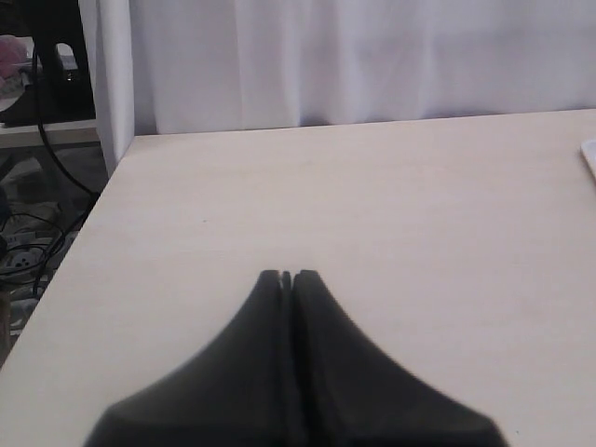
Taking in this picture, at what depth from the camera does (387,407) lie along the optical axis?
60 mm

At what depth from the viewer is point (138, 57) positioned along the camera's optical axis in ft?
2.05

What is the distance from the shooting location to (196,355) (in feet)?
1.11

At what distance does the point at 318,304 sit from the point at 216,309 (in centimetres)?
29.4

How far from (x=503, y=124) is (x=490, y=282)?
1.163 ft

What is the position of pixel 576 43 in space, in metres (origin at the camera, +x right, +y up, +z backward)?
(0.398, 0.226, -0.656)

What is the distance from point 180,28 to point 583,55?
0.57 m

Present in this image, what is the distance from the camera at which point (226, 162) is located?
1.960 feet

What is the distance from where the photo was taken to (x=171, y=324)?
0.36 metres

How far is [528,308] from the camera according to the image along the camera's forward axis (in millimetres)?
363

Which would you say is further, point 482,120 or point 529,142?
point 482,120

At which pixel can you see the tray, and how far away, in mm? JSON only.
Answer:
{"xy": [591, 154], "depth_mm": 565}

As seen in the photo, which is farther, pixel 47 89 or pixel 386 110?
pixel 47 89

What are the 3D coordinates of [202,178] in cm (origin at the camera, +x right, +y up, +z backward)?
(-11.5, 3.0, -56.2)

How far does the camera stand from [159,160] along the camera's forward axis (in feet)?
2.00

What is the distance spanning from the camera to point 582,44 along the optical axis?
2.157 feet

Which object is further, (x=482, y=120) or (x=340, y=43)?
(x=482, y=120)

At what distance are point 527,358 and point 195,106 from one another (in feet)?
1.70
